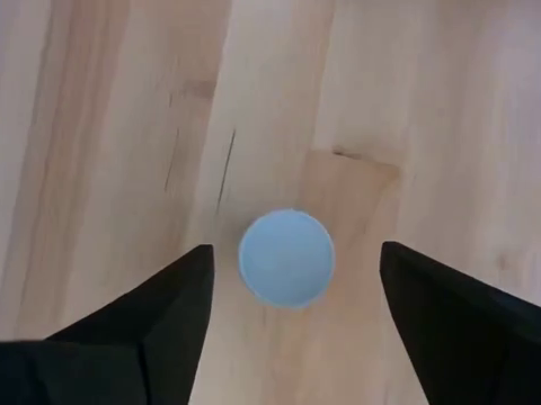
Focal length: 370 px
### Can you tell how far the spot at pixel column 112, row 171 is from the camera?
Approximately 15.2 centimeters

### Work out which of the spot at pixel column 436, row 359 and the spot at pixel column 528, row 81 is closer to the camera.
The spot at pixel column 436, row 359

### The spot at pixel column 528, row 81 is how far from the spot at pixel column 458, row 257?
Approximately 8.8 centimeters

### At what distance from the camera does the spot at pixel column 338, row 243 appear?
Approximately 15.7 centimeters

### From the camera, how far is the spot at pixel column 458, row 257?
Approximately 16.0 centimeters

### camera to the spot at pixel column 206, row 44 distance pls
Approximately 15.8 centimeters

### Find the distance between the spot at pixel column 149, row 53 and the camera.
Approximately 15.6 centimeters

